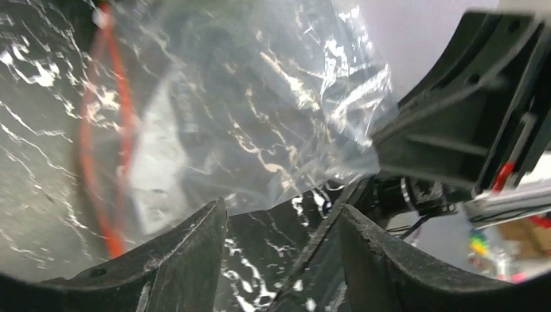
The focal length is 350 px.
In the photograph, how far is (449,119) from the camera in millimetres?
197

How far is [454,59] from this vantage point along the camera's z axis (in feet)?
0.673

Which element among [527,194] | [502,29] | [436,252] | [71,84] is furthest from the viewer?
[527,194]

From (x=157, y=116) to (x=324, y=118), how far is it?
0.748ft

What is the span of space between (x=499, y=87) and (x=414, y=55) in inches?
21.12

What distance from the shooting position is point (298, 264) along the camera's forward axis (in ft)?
1.391

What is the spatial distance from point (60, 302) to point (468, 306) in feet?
0.180

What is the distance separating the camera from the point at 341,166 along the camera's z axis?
0.201 meters

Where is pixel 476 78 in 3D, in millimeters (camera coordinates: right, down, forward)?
(110, -43, 186)

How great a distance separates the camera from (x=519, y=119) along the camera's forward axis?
7.30 inches

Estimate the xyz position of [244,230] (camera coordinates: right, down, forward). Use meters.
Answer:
(-0.034, 0.085, 0.389)

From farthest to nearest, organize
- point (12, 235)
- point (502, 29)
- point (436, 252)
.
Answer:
point (436, 252) > point (12, 235) > point (502, 29)

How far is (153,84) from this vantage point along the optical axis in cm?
37.6

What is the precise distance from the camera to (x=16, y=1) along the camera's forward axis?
0.317 metres

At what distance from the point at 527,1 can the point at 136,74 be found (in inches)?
13.33

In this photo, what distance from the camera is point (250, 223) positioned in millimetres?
397

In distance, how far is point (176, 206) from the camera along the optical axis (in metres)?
0.349

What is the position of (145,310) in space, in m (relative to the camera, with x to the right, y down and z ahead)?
(-0.027, 0.031, 0.069)

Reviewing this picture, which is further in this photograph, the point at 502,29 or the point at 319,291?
the point at 319,291

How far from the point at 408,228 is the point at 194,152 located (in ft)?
1.200

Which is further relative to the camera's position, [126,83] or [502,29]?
[126,83]

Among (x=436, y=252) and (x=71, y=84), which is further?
(x=436, y=252)

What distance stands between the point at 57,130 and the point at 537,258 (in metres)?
3.039
